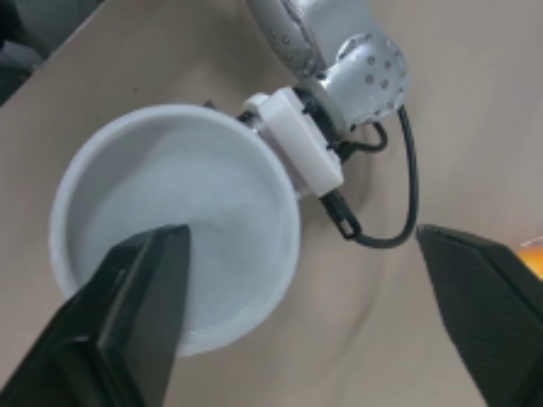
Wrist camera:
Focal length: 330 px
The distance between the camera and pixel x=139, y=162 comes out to 9 cm.
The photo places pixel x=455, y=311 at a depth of 8 cm.
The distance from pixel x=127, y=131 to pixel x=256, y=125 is 7 cm.
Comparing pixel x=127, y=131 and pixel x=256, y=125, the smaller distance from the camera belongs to pixel x=127, y=131.
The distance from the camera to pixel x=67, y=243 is 8 cm.
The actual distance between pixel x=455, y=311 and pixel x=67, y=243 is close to 10 cm.
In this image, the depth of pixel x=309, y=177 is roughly 16 cm.
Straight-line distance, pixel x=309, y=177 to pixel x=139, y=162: 9 cm.
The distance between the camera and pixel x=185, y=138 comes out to 9 cm.
